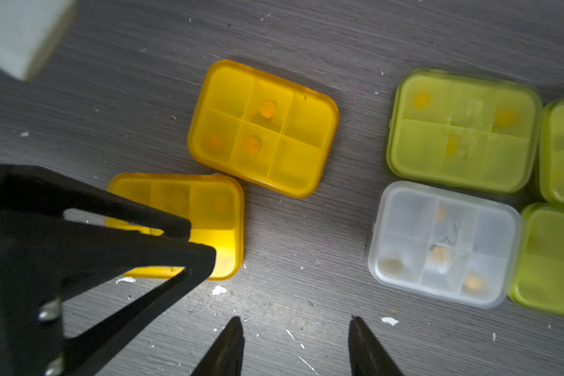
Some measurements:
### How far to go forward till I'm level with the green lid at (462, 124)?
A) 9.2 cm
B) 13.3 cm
A)

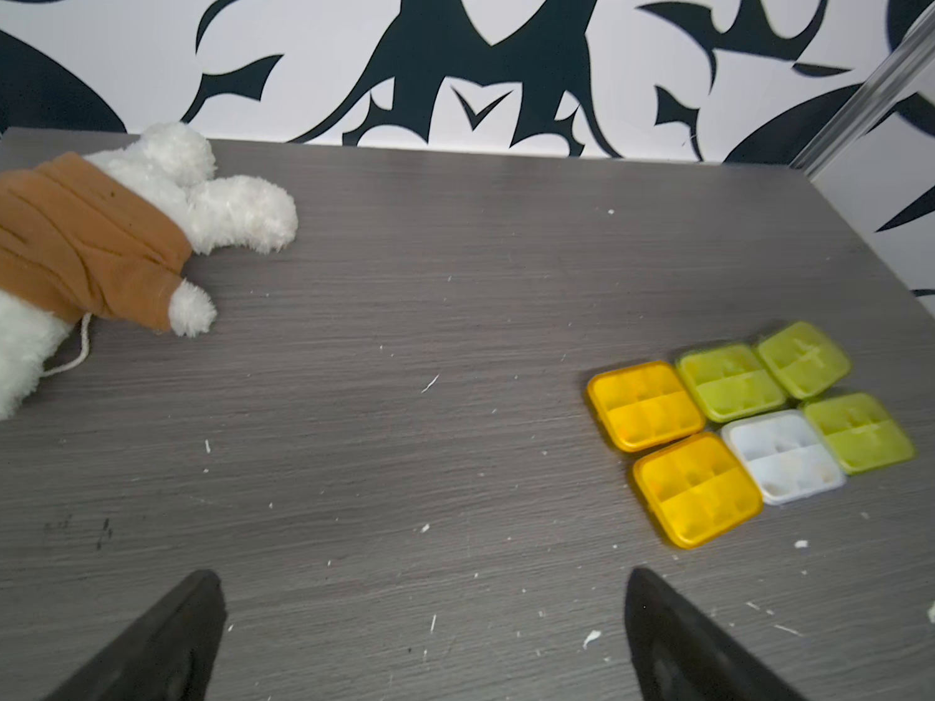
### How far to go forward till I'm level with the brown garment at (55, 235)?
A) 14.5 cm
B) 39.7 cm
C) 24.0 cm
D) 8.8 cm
C)

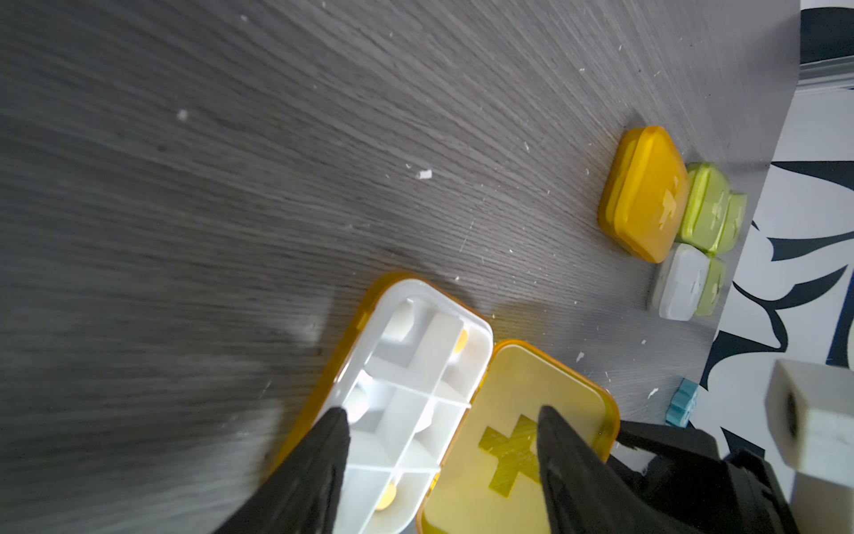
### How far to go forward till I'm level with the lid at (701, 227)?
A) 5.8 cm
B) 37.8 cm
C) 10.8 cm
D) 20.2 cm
D)

